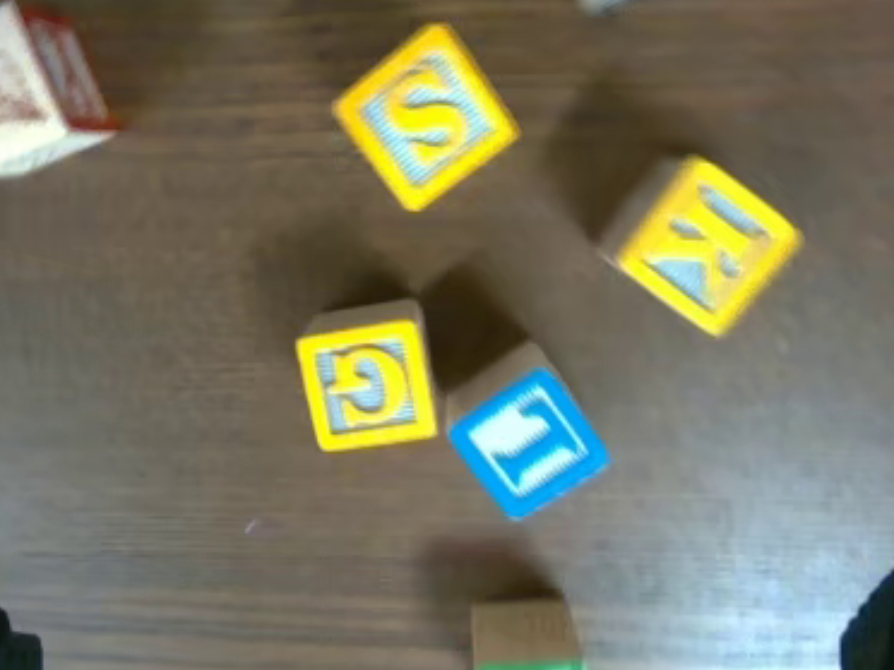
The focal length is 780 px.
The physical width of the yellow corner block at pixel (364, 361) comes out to 3.0 cm.
